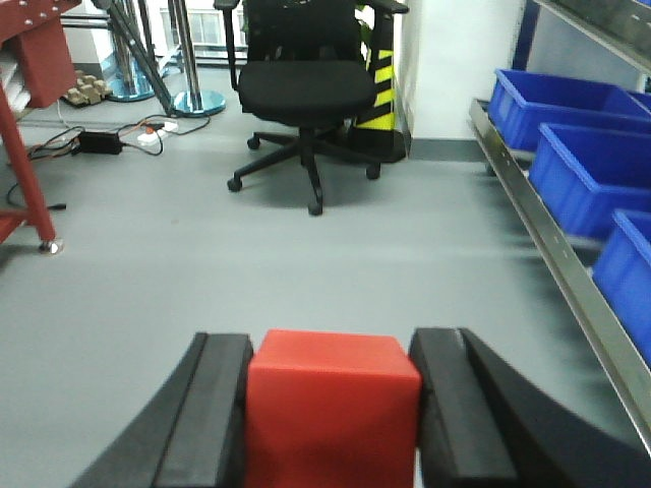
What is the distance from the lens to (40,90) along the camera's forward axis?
5.286 feet

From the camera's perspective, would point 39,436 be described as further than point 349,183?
No

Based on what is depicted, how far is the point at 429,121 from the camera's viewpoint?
220.6 centimetres

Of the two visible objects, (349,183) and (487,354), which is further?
(349,183)

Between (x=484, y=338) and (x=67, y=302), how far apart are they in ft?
4.091

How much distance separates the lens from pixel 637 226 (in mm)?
1084

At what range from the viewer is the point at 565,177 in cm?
131.9

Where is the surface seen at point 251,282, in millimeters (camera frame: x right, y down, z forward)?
(-241, 185, 1615)

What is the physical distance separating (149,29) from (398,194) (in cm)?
155.5

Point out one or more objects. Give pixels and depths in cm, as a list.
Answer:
- floor [204,276]: 163.4 cm
- magnetic block [333,417]: 9.7 cm
- steel shelf rail [549,245]: 129.8 cm

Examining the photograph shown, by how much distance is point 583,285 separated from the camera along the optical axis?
1.135 metres

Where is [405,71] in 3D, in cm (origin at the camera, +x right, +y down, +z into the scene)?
(37.8, -73.3, 238.9)

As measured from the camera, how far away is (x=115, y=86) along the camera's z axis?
2863 mm

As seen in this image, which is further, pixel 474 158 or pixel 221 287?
pixel 474 158

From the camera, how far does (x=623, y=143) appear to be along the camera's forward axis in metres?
1.463

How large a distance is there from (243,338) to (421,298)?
59.33 inches

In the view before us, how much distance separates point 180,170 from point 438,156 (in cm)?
115.9

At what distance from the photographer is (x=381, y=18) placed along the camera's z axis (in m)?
1.829
